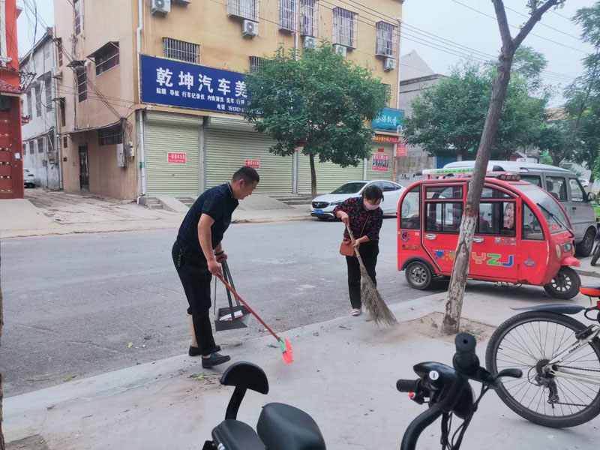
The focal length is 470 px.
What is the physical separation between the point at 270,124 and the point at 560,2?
14.1m

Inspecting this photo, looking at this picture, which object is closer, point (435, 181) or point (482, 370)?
point (482, 370)

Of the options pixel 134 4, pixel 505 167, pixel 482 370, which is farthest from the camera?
pixel 134 4

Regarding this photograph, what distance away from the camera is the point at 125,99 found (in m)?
18.4

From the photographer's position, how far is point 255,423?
303 centimetres

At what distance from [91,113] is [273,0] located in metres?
9.99

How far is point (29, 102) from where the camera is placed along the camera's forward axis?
105 ft

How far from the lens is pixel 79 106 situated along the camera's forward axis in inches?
922

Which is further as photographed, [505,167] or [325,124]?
[325,124]

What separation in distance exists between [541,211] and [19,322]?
649cm

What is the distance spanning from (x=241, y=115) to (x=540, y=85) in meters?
23.9

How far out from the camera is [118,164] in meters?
19.4

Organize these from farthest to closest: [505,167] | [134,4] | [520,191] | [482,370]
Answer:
[134,4], [505,167], [520,191], [482,370]

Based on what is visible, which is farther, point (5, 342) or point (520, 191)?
point (520, 191)

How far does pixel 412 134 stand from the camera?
85.1ft

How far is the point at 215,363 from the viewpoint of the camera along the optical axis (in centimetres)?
393

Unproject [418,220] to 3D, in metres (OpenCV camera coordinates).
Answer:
(1.81, -0.06, 7.09)

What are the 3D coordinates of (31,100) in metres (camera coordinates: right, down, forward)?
(-18.35, -8.47, 31.78)

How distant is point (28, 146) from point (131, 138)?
797 inches

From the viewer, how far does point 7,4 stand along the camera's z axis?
16.1m

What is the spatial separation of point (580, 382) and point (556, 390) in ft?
0.60

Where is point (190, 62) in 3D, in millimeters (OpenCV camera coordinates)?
(-4361, -6444, 18484)

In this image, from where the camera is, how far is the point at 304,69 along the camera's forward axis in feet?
58.7
